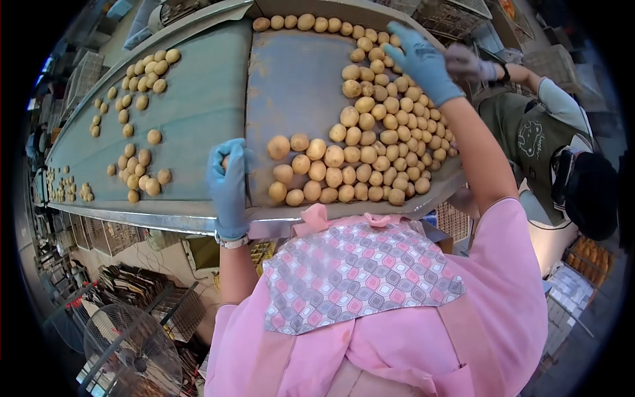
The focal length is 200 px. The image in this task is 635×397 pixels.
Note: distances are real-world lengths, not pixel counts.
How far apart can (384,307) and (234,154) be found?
29.2cm

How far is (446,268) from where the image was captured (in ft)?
0.66

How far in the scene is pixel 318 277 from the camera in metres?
0.25

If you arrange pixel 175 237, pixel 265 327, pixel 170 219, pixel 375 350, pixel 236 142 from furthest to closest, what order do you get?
pixel 175 237
pixel 170 219
pixel 236 142
pixel 265 327
pixel 375 350

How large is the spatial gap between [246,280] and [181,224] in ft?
0.72

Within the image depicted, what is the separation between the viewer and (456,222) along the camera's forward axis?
3.803 ft

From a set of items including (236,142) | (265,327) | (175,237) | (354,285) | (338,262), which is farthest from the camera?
(175,237)

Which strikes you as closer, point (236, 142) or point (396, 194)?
point (236, 142)

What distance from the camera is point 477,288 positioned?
16.3 cm

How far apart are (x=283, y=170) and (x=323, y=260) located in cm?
23.5

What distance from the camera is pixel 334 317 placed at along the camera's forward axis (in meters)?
0.19

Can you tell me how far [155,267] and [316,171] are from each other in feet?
7.47

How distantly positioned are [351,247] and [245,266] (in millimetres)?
195

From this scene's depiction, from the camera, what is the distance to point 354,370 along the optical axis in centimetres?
14.2

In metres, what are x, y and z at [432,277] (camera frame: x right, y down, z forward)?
(0.127, 0.087, 0.201)

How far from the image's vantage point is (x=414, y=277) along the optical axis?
20.5cm

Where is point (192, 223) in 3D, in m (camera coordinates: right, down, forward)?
(-0.295, 0.048, 0.385)

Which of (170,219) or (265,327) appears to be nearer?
(265,327)

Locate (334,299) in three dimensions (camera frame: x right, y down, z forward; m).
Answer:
(0.013, 0.113, 0.218)

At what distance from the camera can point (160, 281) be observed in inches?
57.71

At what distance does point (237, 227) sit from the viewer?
12.44 inches

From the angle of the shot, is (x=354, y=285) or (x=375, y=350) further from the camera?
(x=354, y=285)

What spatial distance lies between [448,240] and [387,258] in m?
0.71
